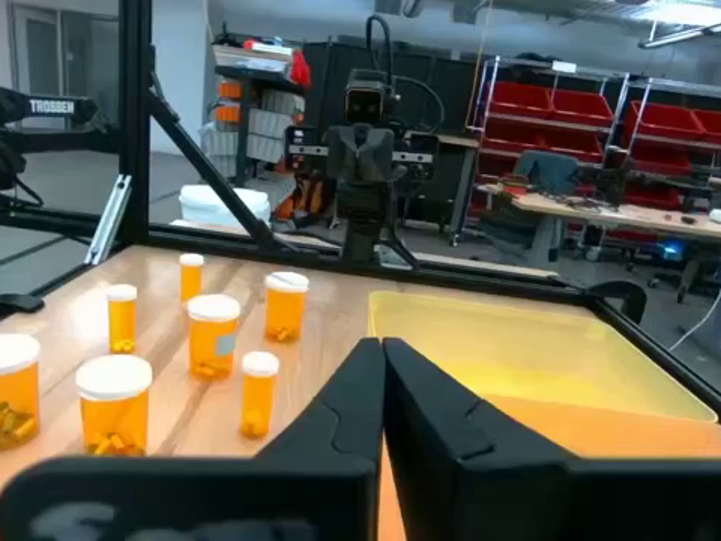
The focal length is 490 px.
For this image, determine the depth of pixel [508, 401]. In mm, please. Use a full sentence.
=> Seen from the camera, pixel [508, 401] lies at a depth of 345 mm.
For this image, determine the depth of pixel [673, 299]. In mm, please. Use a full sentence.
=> Seen from the camera, pixel [673, 299] lies at a depth of 3784 mm.
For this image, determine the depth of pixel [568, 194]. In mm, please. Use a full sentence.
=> Seen from the camera, pixel [568, 194] lies at a depth of 2890 mm.
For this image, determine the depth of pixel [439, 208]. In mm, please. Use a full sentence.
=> Seen from the camera, pixel [439, 208] lies at a depth of 4477 mm.
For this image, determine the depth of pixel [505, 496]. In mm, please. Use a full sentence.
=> Seen from the camera, pixel [505, 496] lies at a depth of 46 mm.
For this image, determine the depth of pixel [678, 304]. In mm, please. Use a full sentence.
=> Seen from the camera, pixel [678, 304] lies at a depth of 3677 mm.
